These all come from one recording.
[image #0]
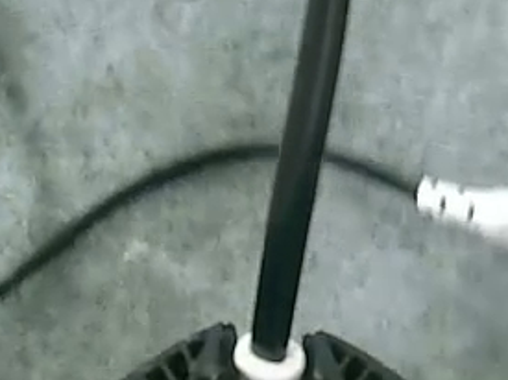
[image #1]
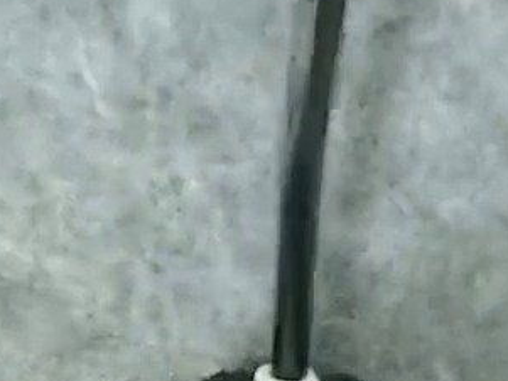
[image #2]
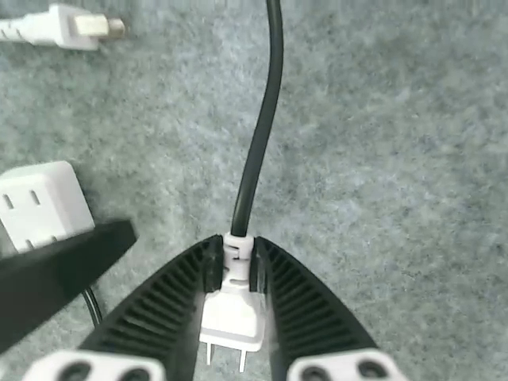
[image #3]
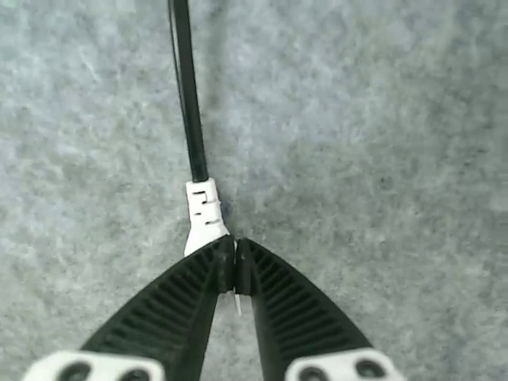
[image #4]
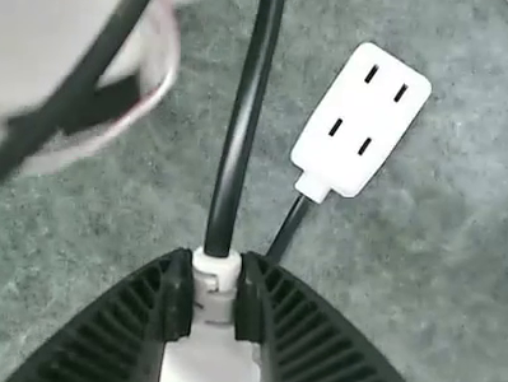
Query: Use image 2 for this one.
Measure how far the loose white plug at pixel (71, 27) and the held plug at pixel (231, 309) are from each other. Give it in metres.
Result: approx 0.121 m
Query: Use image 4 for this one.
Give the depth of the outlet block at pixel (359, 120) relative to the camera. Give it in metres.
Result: Its depth is about 0.198 m.
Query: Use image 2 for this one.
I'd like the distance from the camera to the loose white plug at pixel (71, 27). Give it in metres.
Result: Estimated at 0.135 m.
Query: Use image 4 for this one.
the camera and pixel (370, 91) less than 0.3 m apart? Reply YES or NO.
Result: YES
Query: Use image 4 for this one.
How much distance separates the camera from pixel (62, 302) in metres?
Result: I'd say 0.214 m.
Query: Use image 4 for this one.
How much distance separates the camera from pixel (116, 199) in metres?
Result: Estimated at 0.216 m.
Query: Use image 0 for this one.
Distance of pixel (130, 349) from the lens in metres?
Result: Close to 0.216 m.
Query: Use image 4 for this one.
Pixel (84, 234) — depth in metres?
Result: The camera is 0.215 m from pixel (84, 234).
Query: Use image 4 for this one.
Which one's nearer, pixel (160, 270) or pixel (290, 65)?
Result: Pixel (160, 270) is the nearer one.
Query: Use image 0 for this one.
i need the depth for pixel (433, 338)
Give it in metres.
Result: 0.202 m, roughly.
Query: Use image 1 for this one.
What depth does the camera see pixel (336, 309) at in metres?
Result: Pixel (336, 309) sits about 0.114 m away.
